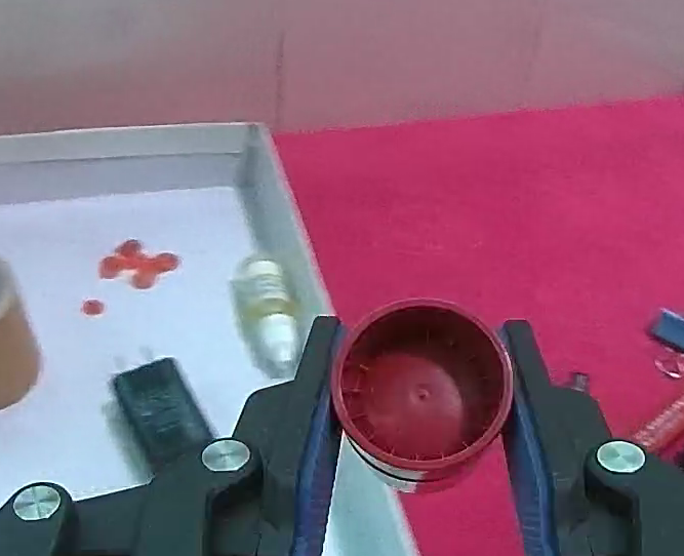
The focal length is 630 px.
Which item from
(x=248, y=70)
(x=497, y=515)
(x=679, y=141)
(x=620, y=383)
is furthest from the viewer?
(x=679, y=141)

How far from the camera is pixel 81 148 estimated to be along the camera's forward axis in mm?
329

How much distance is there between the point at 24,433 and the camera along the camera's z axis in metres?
0.234

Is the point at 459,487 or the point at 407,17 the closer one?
the point at 459,487

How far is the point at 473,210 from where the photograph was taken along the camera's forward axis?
37.0 centimetres

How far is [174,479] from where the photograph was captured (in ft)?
0.261

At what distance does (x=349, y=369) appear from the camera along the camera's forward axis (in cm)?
10.3

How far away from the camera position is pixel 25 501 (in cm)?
7.5

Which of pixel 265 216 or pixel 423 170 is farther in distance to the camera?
pixel 423 170

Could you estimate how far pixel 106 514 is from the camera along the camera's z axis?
0.079 m

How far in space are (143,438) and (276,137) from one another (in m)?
0.248

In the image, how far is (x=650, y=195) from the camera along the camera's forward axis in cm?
39.6

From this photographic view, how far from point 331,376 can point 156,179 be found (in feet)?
0.926

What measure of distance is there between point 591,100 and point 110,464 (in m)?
0.453

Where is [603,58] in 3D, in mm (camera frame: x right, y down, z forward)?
(213, -177, 464)

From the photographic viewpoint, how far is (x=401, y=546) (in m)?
0.184

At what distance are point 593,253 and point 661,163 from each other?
140 mm

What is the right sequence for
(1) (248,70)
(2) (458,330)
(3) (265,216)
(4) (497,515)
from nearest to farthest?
(2) (458,330) → (4) (497,515) → (3) (265,216) → (1) (248,70)

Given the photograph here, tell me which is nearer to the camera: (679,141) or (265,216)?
(265,216)

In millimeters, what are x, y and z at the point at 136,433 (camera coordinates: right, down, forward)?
(-77, 59, 224)

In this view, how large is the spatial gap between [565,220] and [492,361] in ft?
0.964

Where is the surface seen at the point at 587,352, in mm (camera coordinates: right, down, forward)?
(119, 39, 294)

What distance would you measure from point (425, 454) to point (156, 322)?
211 mm
